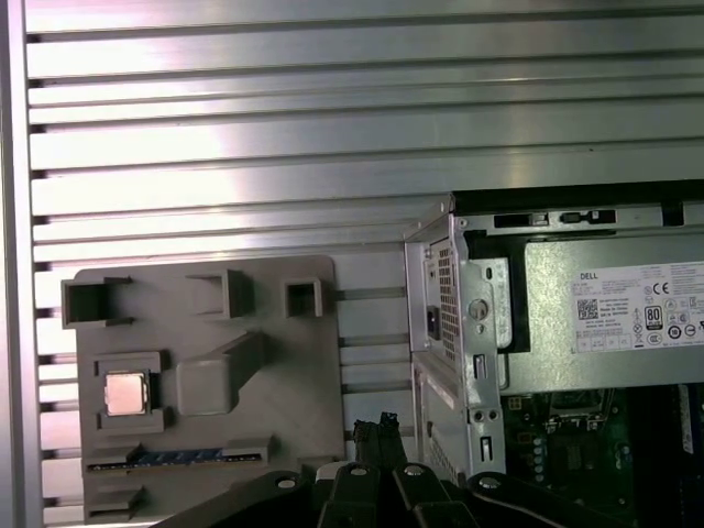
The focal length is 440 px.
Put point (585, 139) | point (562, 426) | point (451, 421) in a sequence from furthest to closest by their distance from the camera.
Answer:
point (585, 139) → point (562, 426) → point (451, 421)

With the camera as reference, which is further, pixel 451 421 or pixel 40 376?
pixel 40 376

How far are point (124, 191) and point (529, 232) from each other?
333mm

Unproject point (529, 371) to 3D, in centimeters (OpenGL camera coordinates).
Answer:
(8.9, -5.1, -21.8)

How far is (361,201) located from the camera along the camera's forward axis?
1.247 feet

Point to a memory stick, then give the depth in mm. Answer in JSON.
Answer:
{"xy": [182, 454], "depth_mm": 354}

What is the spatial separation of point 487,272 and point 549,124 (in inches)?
9.83

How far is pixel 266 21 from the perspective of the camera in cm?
38.4

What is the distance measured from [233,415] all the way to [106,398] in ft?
0.335

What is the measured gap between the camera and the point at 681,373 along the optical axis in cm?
22.0

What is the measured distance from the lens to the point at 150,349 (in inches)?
14.34

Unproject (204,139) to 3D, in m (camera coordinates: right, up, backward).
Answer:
(-0.130, 0.114, -0.379)

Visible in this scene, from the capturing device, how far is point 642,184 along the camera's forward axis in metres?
0.210

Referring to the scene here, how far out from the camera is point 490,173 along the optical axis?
0.384 meters

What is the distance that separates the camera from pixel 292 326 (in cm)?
36.9

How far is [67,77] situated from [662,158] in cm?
53.7

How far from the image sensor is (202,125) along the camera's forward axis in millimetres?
380

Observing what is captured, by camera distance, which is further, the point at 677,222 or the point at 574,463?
the point at 574,463
